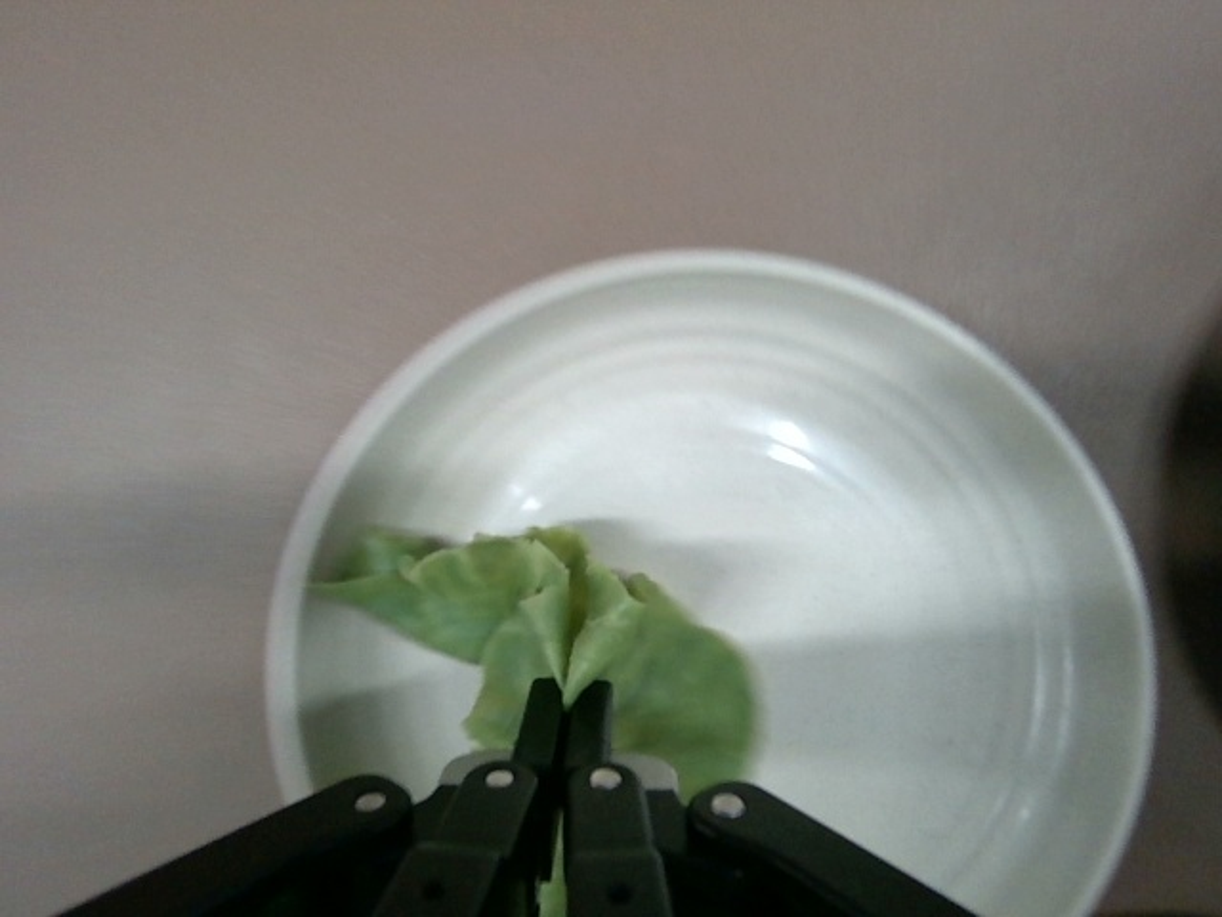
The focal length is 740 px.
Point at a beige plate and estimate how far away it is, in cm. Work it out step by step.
Position in the image: (766, 285)
Edges: (308, 492), (1152, 630)
Size in the image = sqrt((1152 - 308)^2 + (630 - 492)^2) = 855 px
True size ≈ 19.6 cm
Depth = focal length * true size / size in the image = 740 * 19.6 / 855 = 17.0 cm
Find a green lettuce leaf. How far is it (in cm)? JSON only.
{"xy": [632, 650], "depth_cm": 16.5}
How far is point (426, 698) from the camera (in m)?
0.189
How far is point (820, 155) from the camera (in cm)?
18.8
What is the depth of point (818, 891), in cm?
9.2
